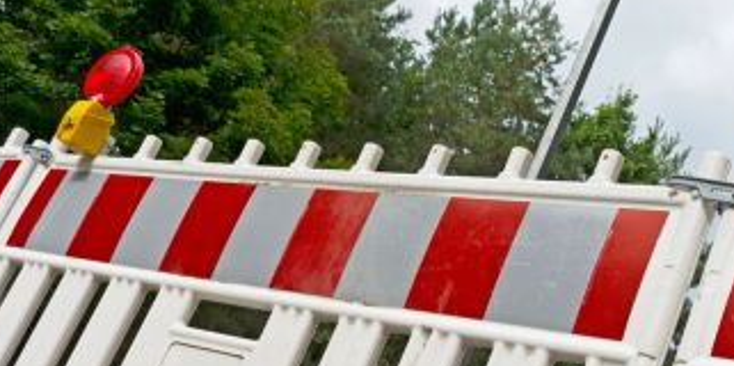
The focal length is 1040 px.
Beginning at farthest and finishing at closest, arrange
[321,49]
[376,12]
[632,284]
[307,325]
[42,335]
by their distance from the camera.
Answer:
[376,12]
[321,49]
[42,335]
[307,325]
[632,284]

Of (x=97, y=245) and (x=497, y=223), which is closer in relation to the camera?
(x=497, y=223)

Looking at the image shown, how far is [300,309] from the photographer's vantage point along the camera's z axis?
3264 mm

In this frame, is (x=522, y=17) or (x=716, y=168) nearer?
(x=716, y=168)

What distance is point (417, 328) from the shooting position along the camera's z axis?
2.96 meters

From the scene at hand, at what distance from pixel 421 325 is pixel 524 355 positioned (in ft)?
1.18

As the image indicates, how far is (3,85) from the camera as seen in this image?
17.5 meters

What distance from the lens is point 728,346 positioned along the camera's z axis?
242 cm

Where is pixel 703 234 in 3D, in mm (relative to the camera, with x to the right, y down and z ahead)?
(861, 132, 2629)

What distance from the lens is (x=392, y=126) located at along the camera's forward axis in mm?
29306

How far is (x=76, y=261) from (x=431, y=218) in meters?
1.53

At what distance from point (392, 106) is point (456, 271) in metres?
26.3

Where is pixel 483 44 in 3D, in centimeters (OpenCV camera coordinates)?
(377, -446, 3336)

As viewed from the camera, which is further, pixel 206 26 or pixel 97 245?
pixel 206 26

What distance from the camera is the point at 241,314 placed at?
16.6m

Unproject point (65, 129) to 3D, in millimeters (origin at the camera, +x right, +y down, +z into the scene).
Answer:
(-1300, -235, 4608)

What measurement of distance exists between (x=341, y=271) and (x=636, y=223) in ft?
3.15

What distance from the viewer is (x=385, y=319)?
302 cm

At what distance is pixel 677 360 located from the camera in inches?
96.5

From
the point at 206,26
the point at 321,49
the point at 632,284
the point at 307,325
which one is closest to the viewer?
the point at 632,284

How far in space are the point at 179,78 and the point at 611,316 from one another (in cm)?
1632

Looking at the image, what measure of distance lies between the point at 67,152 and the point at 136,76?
460mm

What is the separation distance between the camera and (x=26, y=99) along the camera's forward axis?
56.5 ft
